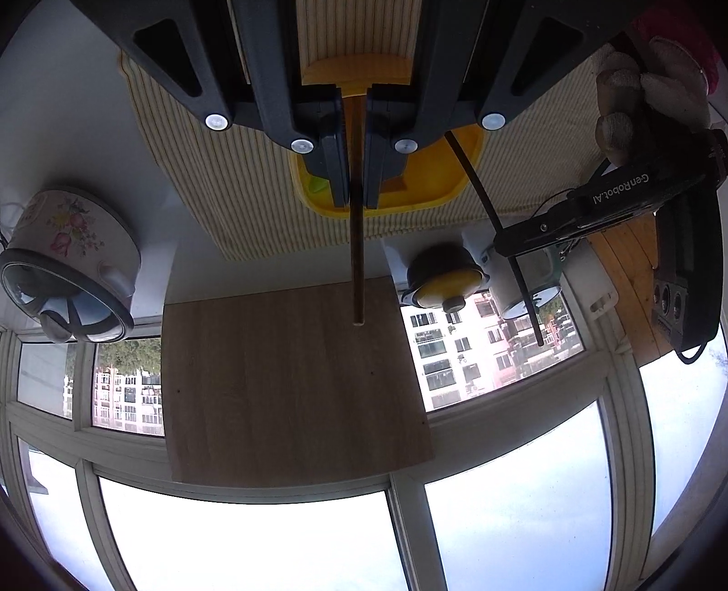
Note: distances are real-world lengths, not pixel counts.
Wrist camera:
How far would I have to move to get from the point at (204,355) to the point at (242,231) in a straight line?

29.9 centimetres

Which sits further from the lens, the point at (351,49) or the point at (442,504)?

the point at (442,504)

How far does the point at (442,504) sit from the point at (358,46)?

78.3 centimetres

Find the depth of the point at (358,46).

20.9 centimetres

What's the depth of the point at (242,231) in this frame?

40.3 centimetres

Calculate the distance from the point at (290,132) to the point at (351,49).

23.4 centimetres

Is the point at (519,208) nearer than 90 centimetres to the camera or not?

yes

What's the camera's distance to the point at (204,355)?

50.8 centimetres

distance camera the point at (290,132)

7.1 centimetres

